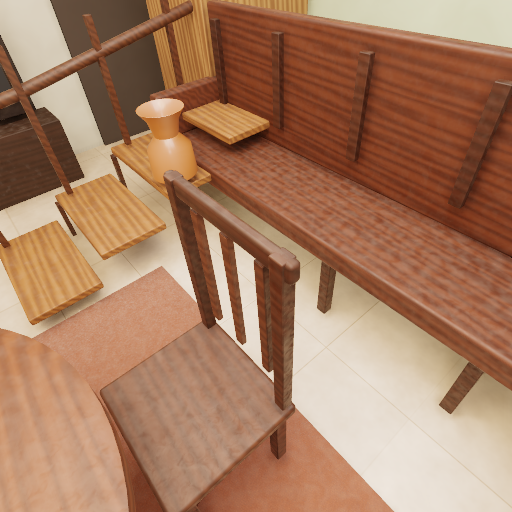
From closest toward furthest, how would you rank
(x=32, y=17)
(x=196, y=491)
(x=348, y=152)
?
(x=196, y=491) < (x=348, y=152) < (x=32, y=17)

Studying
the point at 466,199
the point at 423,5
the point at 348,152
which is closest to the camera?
the point at 466,199

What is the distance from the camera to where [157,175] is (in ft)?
6.90

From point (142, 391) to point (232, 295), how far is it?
53.6 cm

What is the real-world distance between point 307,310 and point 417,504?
39.56 inches

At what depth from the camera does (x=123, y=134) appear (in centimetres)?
248.5

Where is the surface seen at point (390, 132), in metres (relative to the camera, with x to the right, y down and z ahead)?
(0.637, -0.585, 1.691)

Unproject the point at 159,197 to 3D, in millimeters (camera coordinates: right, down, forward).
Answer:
(-813, -493, 3008)

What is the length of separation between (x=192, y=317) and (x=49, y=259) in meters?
1.03

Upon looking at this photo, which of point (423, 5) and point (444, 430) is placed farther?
point (423, 5)

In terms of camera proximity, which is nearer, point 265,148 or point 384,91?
point 384,91

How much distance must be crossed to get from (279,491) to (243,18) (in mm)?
2409

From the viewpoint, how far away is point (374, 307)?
6.797 feet

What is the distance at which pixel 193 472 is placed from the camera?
108.2 centimetres

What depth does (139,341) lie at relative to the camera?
77.93 inches

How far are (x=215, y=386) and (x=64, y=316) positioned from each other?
1.34 metres

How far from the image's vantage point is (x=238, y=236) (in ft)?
2.67

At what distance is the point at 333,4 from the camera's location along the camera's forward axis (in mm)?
2668

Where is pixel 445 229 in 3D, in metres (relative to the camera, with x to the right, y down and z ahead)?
(0.903, -0.126, 1.702)

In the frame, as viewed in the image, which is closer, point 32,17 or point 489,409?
point 489,409

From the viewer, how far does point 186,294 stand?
2.21 m

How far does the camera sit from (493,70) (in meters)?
1.26

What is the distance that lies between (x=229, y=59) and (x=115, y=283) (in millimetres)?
1642
